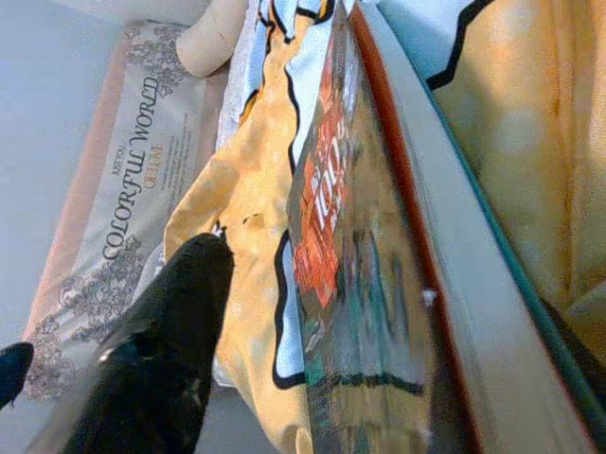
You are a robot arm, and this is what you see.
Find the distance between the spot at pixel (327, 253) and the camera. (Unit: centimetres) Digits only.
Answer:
16.9
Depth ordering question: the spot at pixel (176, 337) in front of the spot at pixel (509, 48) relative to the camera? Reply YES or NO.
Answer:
YES
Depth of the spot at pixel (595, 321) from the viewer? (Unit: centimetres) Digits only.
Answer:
8.4
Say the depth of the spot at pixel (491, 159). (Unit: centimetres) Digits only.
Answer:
9.8
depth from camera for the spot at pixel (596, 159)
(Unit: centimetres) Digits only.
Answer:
8.4
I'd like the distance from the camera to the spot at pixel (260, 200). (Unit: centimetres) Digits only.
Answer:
31.1
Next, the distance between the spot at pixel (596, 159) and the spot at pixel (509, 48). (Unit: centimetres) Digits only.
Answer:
3.7
